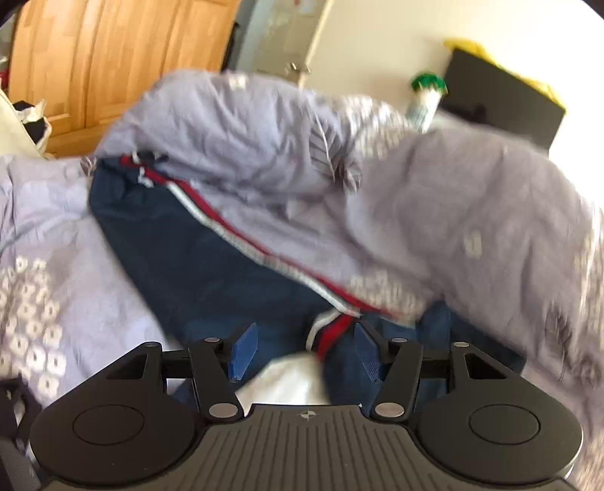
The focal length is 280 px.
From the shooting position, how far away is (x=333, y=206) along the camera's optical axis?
42.2 centimetres

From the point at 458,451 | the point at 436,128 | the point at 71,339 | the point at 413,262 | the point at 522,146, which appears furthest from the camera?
the point at 413,262

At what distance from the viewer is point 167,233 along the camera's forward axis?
1.146 feet

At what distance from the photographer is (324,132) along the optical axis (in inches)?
15.88

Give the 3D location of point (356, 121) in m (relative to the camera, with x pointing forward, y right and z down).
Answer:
(0.405, 0.076, -0.223)

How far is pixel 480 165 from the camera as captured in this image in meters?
0.312

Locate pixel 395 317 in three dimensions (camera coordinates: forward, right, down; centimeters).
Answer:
(33.4, 10.8, 6.8)

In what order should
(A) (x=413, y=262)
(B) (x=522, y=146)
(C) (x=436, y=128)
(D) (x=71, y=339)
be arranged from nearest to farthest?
(D) (x=71, y=339), (B) (x=522, y=146), (C) (x=436, y=128), (A) (x=413, y=262)

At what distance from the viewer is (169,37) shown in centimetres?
86.9

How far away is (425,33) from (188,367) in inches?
79.11

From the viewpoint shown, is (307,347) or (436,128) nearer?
(307,347)

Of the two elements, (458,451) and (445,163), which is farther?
(445,163)

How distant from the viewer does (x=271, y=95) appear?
1.247 feet

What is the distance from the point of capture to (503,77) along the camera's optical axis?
1.106 meters

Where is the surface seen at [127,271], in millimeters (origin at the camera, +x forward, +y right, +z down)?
(265, -198, 10)

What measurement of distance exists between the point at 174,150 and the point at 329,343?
15.28 inches

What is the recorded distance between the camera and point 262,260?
0.384 m

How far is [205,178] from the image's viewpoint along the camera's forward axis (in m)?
0.466

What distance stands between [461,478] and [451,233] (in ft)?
1.249

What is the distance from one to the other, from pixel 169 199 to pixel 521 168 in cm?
51.4

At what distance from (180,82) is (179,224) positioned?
242 millimetres

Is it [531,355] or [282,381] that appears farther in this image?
[531,355]
